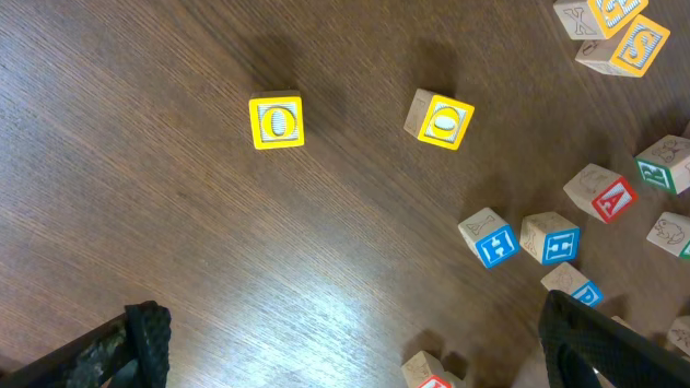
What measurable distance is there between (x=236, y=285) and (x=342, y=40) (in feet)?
0.664

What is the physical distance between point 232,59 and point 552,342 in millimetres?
218

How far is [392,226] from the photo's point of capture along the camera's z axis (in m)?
0.287

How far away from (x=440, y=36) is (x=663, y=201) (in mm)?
268

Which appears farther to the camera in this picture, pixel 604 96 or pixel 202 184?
pixel 604 96

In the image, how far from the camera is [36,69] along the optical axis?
0.206m

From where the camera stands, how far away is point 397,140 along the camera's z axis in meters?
0.259

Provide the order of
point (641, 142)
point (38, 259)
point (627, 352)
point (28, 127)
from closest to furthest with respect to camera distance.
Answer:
point (627, 352)
point (28, 127)
point (38, 259)
point (641, 142)

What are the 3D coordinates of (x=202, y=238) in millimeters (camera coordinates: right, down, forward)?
(-107, 34, 266)

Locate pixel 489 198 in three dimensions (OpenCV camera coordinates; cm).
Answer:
(11.8, 0.4, 29.1)

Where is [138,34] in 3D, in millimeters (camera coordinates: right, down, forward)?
(-122, -94, 207)

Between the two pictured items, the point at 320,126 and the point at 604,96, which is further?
the point at 604,96

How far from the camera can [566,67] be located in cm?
25.6

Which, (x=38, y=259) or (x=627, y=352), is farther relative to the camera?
(x=38, y=259)

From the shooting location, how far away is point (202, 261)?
0.274 m

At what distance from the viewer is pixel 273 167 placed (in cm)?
25.3

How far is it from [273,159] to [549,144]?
21.4cm

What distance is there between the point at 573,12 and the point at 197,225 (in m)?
0.293

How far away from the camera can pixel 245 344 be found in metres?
0.314

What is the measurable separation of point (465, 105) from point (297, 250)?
163 millimetres

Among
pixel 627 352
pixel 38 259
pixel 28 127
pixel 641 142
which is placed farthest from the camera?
pixel 641 142

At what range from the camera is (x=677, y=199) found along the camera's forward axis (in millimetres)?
323

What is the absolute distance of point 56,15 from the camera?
0.648 ft
